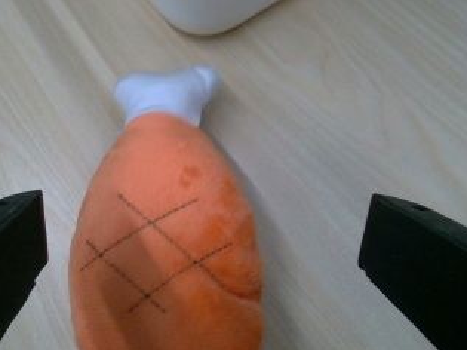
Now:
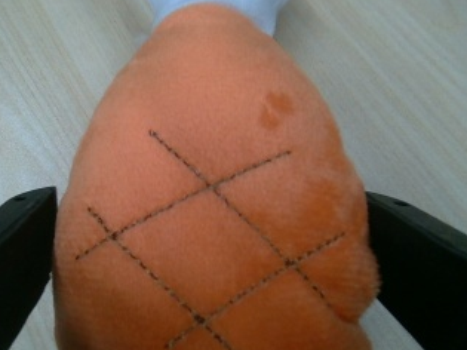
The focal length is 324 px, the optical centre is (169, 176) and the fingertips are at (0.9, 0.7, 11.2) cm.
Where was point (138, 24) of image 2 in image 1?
[119, 117]
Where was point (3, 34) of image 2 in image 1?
[31, 132]
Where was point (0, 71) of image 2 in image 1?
[30, 157]
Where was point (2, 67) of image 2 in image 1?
[31, 154]
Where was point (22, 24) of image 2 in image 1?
[43, 123]
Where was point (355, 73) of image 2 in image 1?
[267, 136]
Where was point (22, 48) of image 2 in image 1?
[43, 140]
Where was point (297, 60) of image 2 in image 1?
[223, 134]
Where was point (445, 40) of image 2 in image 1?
[326, 109]
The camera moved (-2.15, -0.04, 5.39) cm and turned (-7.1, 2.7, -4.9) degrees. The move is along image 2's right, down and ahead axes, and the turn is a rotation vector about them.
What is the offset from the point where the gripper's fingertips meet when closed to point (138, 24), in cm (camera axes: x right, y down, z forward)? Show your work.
In image 1: (119, 117)
Lens distortion: small
With the camera's turn undone = (119, 117) rotated by (7.1, -2.7, 4.9) degrees = (109, 69)
Shift in y = 69 - 24 = 45 px
Pixels from centre = 69 - 176 = -107 px
Depth = (focal length · move down - pixels from centre · move ahead) / shift = (324 · (-0.04) - (-107) · 5.39) / 45 = (-12.96 - (-576.73)) / 45 = 563.77 / 45 = 12.5 cm
Right of the camera = (x - centre x) · depth / focal length = (138 - 169) · 12.5 / 324 = -1.2 cm
Down from the camera = (y - centre y) · depth / focal length = (24 - 176) · 12.5 / 324 = -5.9 cm
Offset = (right, down, depth) - fingertips = (-1.2, -5.9, 12.5) - (0.9, 0.7, 11.2) = (-2.1, -6.6, 1.3) cm
Between the fingers? no
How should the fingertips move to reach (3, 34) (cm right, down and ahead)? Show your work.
In image 1: (31, 132)
Lens distortion: small
With the camera's turn undone = (31, 132) rotated by (7.1, -2.7, 4.9) degrees = (15, 76)
Shift in y = 76 - 34 = 42 px
Pixels from centre = 76 - 176 = -100 px
Depth = (focal length · move down - pixels from centre · move ahead) / shift = (324 · (-0.04) - (-100) · 5.39) / 42 = (-12.96 - (-539)) / 42 = 526.04 / 42 = 12.5 cm
Right of the camera = (x - centre x) · depth / focal length = (3 - 169) · 12.5 / 324 = -6.4 cm
Down from the camera = (y - centre y) · depth / focal length = (34 - 176) · 12.5 / 324 = -5.5 cm
Offset = (right, down, depth) - fingertips = (-6.4, -5.5, 12.5) - (0.9, 0.7, 11.2) = (-7.3, -6.2, 1.3) cm
Between the fingers? no
